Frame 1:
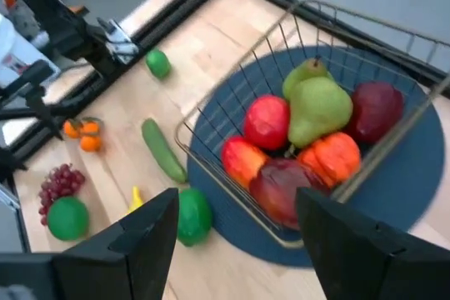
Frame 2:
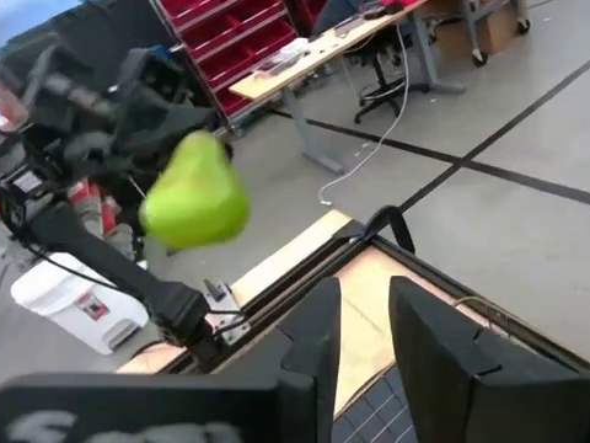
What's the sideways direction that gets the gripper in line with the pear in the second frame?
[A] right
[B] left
B
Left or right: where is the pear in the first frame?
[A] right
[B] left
A
